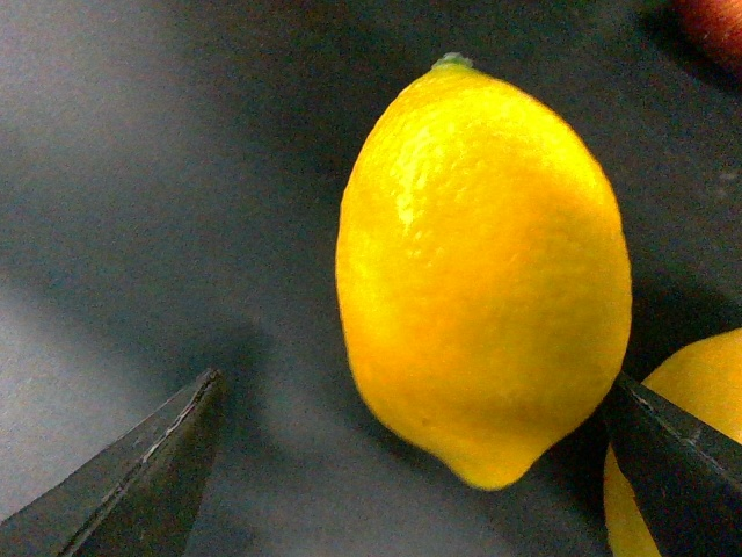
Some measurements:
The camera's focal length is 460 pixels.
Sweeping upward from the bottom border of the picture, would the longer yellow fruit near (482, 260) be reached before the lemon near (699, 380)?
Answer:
No
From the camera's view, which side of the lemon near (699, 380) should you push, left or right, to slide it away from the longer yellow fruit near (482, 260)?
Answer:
Left
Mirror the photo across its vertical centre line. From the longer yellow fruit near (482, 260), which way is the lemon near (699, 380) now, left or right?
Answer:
Left
